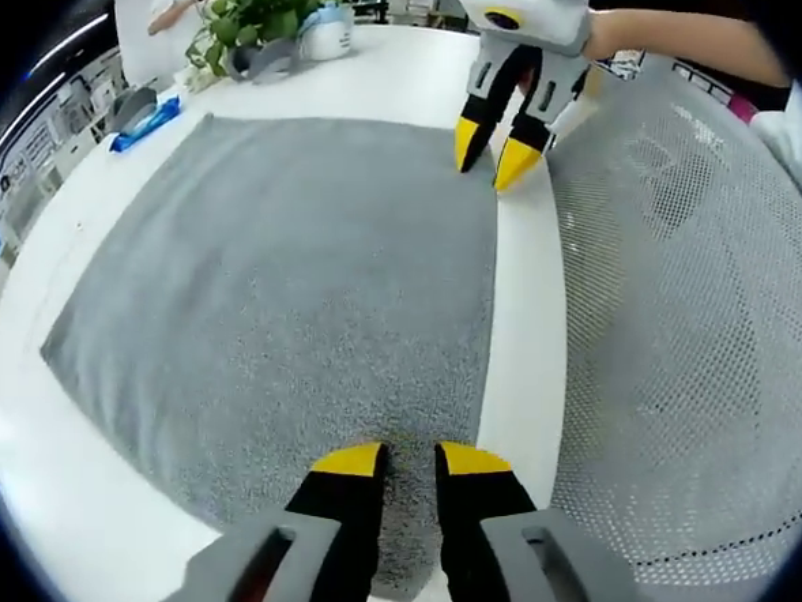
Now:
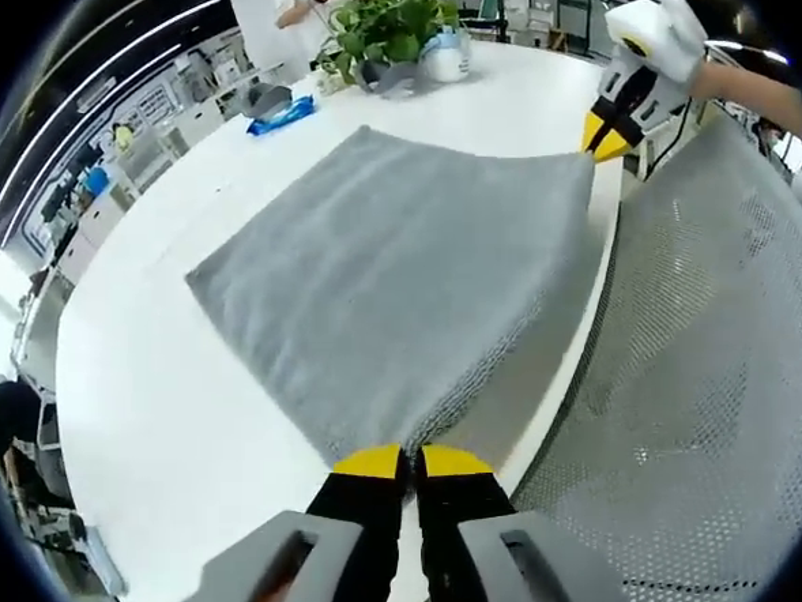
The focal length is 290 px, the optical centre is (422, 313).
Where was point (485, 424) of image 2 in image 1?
hidden
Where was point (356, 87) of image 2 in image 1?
[226, 79]
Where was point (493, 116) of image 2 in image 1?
[379, 86]
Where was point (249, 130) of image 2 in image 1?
[113, 147]
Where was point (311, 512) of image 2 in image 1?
on the gripper
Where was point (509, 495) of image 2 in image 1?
hidden
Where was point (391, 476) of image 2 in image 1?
on the gripper
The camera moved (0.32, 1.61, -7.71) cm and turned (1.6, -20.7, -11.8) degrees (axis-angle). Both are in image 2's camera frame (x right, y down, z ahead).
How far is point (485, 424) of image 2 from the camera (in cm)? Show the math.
In image 1: hidden, so can't triangulate
Depth by eye: about 18.5 cm
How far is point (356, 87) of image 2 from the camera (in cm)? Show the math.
In image 1: (226, 79)
Lens distortion: too large to triangulate
Depth by eye: about 59.5 cm
